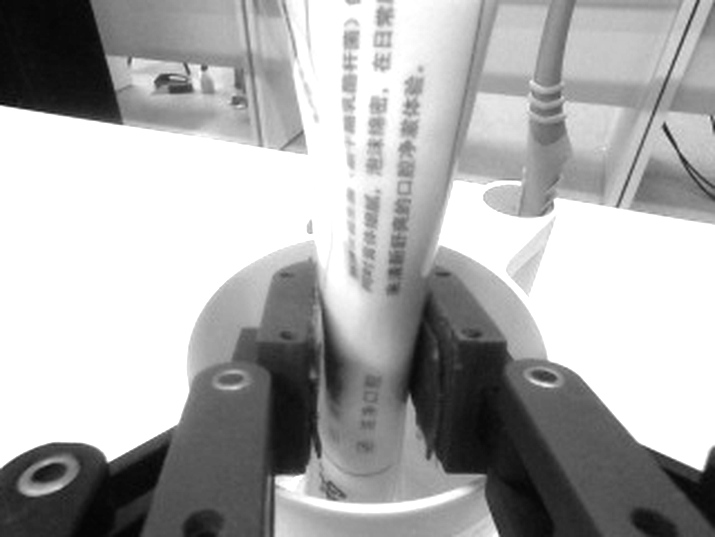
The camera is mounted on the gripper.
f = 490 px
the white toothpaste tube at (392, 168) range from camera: 6.3cm
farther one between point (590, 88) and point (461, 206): point (590, 88)
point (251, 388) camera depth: 6.5cm
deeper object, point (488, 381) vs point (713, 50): point (713, 50)
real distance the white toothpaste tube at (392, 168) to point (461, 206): 7.7cm
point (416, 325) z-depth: 8.1cm
